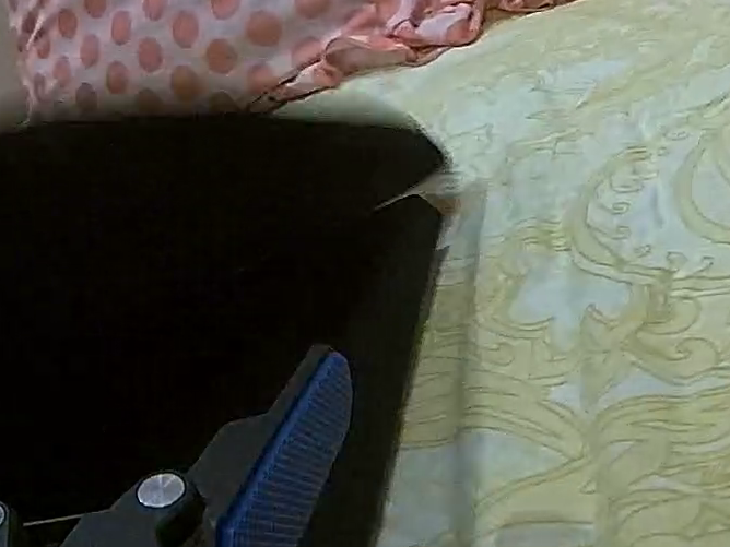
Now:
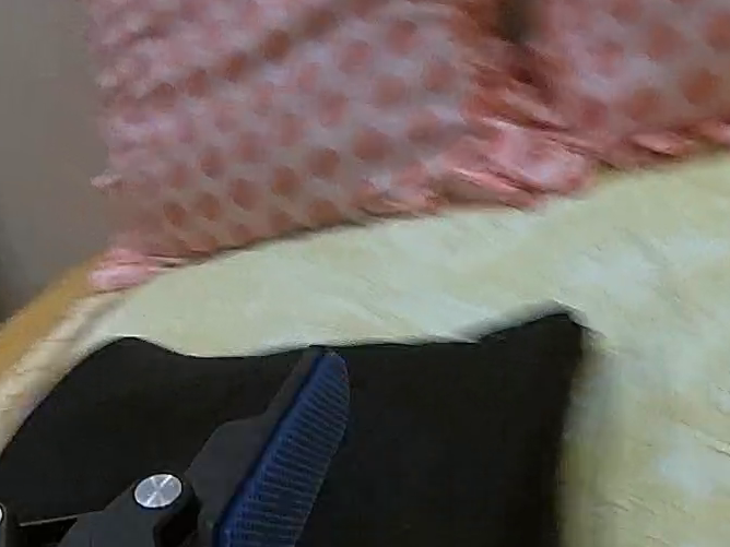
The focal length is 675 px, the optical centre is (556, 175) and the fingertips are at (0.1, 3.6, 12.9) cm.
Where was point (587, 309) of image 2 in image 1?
[469, 148]
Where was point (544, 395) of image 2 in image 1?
[424, 254]
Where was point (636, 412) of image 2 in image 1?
[507, 243]
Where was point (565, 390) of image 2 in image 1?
[441, 237]
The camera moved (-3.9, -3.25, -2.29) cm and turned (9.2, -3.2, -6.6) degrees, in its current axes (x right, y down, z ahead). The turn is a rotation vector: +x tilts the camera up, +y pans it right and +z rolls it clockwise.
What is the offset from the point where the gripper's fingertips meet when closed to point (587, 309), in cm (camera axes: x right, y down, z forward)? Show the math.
Match in image 1: (469, 148)
Lens distortion: small
Without the rotation = (469, 148) rotated by (-9.2, 3.2, 6.6) degrees = (504, 249)
Disparity in x = 504 - 587 = -83 px
Pixels from centre = 504 - 556 = -52 px
Depth = (focal length × move right - pixels from centre × move ahead) / disparity = (675 × (-3.9) - (-52) × (-2.29)) / (-83) = (-2632.5 - 119.08) / (-83) = -2751.58 / (-83) = 33.2 cm
Right of the camera = (x - centre x) × depth / focal length = (587 - 556) × 33.2 / 675 = 1.5 cm
Down from the camera = (y - centre y) × depth / focal length = (309 - 175) × 33.2 / 675 = 6.6 cm
From the fingertips = (right, down, depth) - fingertips = (1.5, 6.6, 33.2) - (0.1, 3.6, 12.9) = (1.4, 3.0, 20.3) cm
Between the fingers? no
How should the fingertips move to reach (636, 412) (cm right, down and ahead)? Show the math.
Match in image 1: (507, 243)
Lens distortion: small
Without the rotation = (507, 243) rotated by (-9.2, 3.2, 6.6) degrees = (530, 351)
Disparity in x = 530 - 636 = -106 px
Pixels from centre = 530 - 556 = -26 px
Depth = (focal length × move right - pixels from centre × move ahead) / disparity = (675 × (-3.9) - (-26) × (-2.29)) / (-106) = (-2632.5 - 59.54) / (-106) = -2692.04 / (-106) = 25.4 cm
Right of the camera ≈ 3.2 cm
Down from the camera ≈ 9.4 cm
From the fingertips = (right, down, depth) - fingertips = (3.2, 9.4, 25.4) - (0.1, 3.6, 12.9) = (3.1, 5.8, 12.5) cm
Between the fingers? no
